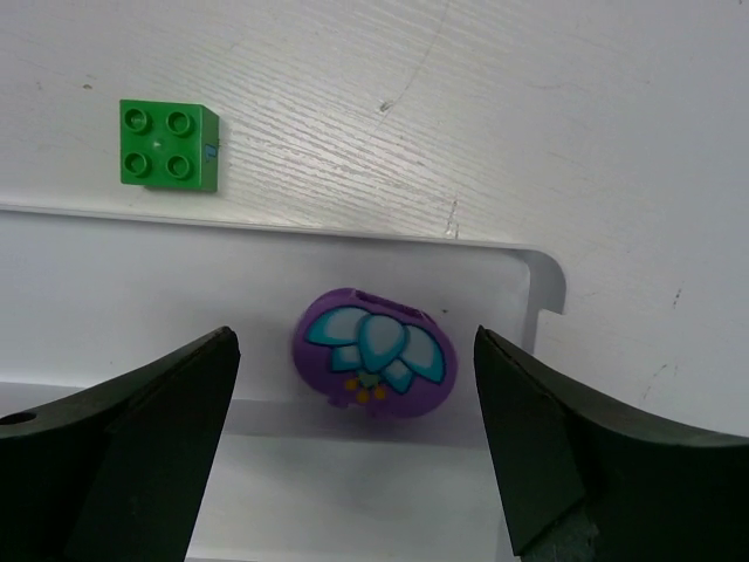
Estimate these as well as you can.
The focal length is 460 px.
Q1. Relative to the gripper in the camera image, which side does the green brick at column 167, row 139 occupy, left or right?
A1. left

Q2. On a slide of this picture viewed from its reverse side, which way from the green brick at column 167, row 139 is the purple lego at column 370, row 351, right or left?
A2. left

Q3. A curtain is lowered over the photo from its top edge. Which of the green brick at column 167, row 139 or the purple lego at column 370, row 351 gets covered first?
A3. the green brick

